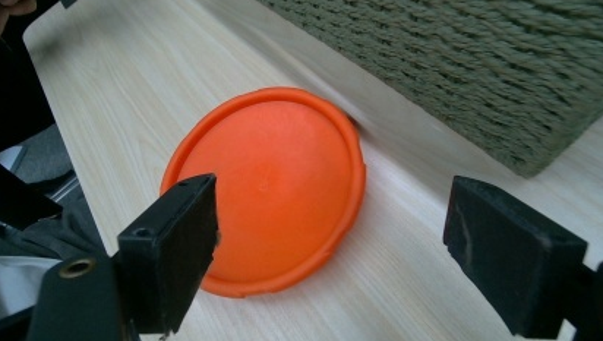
what depth is the disc @ (271, 186) at 22.5 cm
How far does the surface at (233, 214) lie from the point of view of this shot? 22.6 cm
When you look at this picture and think about how far things are from the camera, which would you say is nearer, the surface at (387, 84) or the surface at (369, 327)? The surface at (369, 327)
Is the basket wall @ (466, 59) set back farther from the camera than the surface at (274, 268)? No
In this picture, how far from the camera is the surface at (196, 15)? 35.1 cm
Could you check if the surface at (271, 160) is closer to the camera than 10 cm? No
